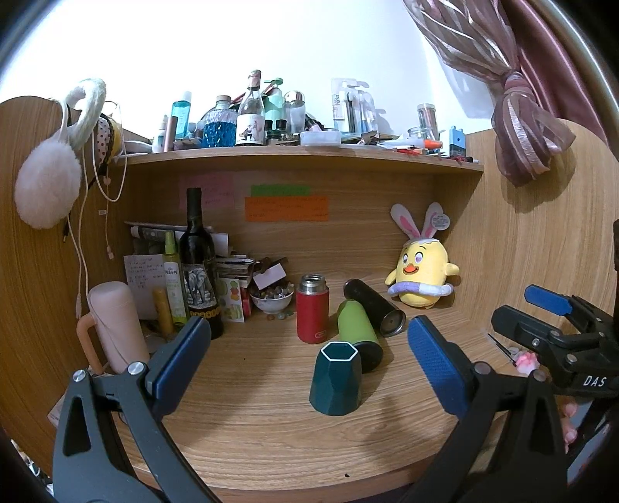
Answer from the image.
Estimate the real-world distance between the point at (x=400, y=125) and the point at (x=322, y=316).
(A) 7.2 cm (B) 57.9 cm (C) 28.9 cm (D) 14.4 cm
(B)
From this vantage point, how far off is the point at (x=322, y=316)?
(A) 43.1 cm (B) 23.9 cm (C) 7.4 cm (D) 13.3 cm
(A)
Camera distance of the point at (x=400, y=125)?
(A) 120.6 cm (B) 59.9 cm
(B)
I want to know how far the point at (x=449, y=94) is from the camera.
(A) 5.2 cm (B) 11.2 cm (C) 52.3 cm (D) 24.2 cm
(C)
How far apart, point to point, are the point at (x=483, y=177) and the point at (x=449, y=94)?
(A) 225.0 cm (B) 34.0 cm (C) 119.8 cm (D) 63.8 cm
(B)
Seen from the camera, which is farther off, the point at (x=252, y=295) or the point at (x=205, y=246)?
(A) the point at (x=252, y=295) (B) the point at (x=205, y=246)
(A)
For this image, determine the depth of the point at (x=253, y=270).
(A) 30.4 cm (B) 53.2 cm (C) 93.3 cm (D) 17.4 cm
(B)
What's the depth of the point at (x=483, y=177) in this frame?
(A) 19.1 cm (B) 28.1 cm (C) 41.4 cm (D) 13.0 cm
(C)
